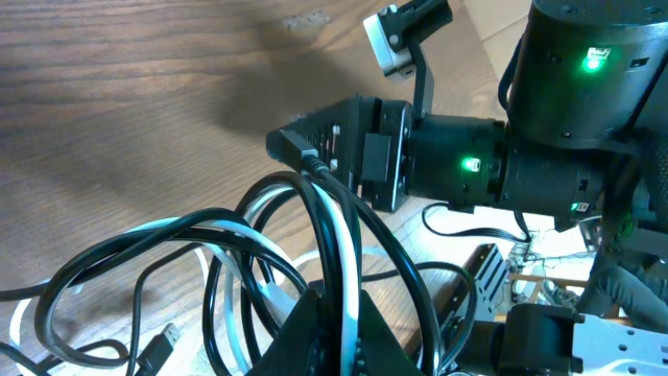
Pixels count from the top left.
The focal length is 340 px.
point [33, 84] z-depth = 24.8cm
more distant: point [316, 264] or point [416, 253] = point [416, 253]
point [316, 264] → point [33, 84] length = 28.4cm
